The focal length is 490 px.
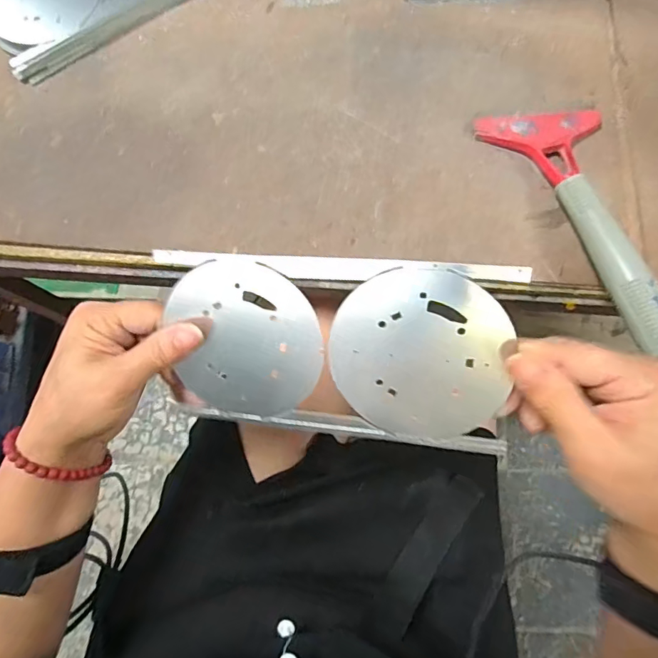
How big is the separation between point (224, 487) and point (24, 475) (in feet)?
0.575

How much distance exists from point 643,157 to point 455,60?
0.168 metres

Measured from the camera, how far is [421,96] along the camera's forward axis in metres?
0.384

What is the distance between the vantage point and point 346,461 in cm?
46.1

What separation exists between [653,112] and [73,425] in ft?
1.562

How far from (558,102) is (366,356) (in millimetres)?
288

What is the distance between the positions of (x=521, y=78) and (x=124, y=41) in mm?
331

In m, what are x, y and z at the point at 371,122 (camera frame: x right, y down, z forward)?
(0.033, -0.163, 0.376)

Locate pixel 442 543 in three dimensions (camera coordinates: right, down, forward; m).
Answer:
(0.104, 0.196, 0.471)

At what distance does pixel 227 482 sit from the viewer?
16.90 inches

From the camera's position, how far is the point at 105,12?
0.378 m

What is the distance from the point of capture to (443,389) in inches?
10.36

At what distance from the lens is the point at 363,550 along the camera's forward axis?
17.78 inches

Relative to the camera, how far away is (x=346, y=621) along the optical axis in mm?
376

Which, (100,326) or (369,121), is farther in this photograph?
(369,121)

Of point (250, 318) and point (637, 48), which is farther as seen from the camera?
point (637, 48)

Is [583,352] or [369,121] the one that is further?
[369,121]

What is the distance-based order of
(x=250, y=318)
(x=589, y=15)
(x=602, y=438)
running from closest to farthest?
1. (x=602, y=438)
2. (x=250, y=318)
3. (x=589, y=15)

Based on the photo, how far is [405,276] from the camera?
243 mm

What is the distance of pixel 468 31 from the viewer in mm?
396

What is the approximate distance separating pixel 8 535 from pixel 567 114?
0.478 meters

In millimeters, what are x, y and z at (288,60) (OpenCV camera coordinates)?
(-34, -221, 386)

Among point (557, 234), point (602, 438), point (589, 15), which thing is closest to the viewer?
point (602, 438)
